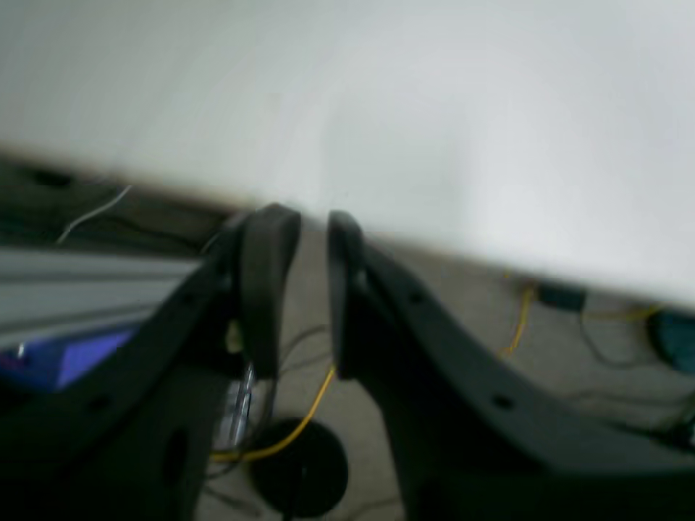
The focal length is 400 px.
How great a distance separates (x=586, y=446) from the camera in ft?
0.17

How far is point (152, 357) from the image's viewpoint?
0.06m

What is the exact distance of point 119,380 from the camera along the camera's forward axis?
0.187 feet

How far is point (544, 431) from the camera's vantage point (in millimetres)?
54

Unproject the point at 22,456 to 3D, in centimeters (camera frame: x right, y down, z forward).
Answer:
(-3.8, 2.3, 4.2)

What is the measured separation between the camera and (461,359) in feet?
0.22

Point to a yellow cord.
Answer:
(302, 424)

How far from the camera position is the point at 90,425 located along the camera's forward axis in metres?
0.05

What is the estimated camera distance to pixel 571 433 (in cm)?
5.4

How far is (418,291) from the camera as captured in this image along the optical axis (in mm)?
83
